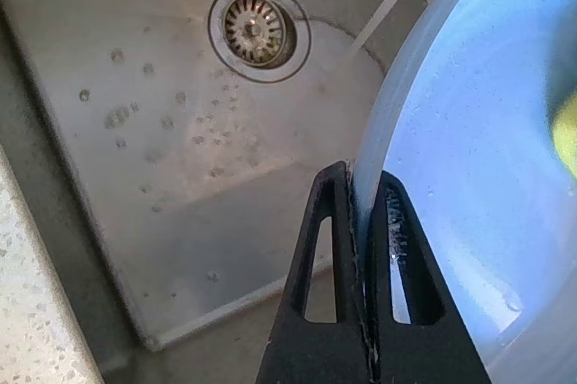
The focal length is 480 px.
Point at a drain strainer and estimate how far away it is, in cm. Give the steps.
Pixel: (257, 24)
Endpoints: (215, 0), (303, 62)
Size in the image = sqrt((303 - 215)^2 + (62 - 0)^2) = 108 px
Real size ≈ 11.7 cm
Distance from the camera = focal length * real size / size in the image = 480 * 11.7 / 108 = 52.0 cm
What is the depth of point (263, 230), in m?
0.508
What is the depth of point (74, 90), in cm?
45.4
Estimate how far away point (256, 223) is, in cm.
50.6
